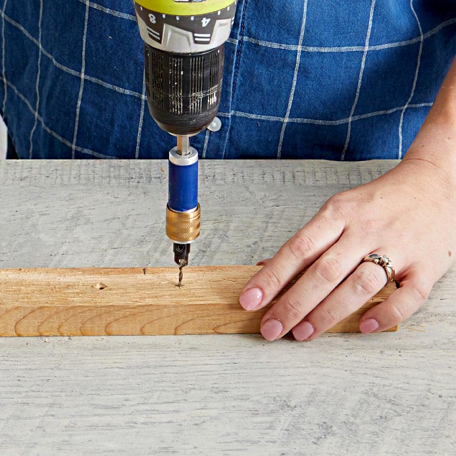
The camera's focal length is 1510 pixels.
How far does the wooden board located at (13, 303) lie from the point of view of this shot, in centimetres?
80.4

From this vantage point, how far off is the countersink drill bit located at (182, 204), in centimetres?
80.6

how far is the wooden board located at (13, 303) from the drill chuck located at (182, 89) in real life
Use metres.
0.147

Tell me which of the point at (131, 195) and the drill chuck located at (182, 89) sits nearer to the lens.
drill chuck located at (182, 89)

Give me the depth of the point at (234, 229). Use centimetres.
88.0

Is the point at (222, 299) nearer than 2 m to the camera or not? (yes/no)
Yes

